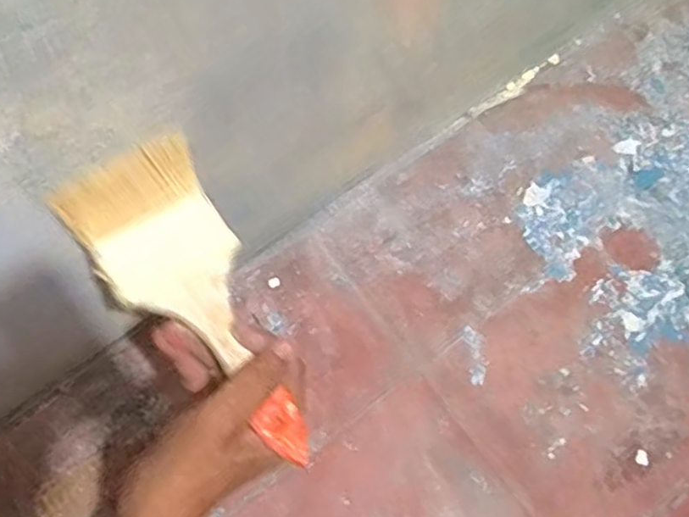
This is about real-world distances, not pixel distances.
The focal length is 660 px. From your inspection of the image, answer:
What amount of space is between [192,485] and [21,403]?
0.249m

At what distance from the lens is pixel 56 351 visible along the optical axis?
1.586 ft

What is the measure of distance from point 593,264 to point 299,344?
270 millimetres

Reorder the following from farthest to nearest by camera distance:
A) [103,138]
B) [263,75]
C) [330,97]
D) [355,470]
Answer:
1. [355,470]
2. [330,97]
3. [263,75]
4. [103,138]

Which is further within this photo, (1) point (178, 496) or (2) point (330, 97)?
(2) point (330, 97)

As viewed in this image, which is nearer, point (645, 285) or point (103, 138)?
point (103, 138)

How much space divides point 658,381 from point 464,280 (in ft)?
0.594

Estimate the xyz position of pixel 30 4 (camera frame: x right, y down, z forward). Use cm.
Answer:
(-12.0, -9.6, 25.3)

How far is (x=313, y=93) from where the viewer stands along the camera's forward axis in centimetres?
43.8

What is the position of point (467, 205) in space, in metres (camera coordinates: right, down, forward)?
(0.112, -0.048, 0.603)

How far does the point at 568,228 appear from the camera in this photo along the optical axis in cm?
59.9

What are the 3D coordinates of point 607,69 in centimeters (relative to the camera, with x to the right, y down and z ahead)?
(26.4, -19.1, 66.5)

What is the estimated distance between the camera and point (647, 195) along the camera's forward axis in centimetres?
61.1

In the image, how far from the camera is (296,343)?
554mm

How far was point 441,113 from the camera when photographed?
59.6 centimetres

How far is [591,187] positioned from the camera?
61.6 cm

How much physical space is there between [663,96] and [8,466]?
26.59 inches

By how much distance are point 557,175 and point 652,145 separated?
102mm

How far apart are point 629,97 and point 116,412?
55.9cm

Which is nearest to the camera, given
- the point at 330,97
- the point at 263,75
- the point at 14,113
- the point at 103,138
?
the point at 14,113

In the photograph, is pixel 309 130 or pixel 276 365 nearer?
pixel 276 365

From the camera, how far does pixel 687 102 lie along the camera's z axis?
65.5cm

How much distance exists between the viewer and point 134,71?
0.316 m
